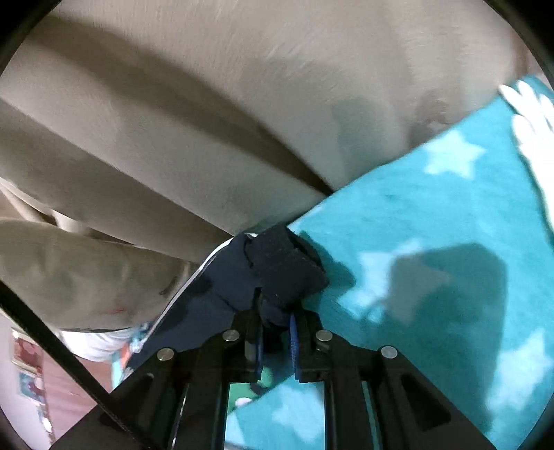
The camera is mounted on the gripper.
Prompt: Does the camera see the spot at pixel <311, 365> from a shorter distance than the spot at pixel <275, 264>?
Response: yep

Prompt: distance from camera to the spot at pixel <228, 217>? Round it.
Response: about 7in

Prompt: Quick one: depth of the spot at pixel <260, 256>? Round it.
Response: about 5in

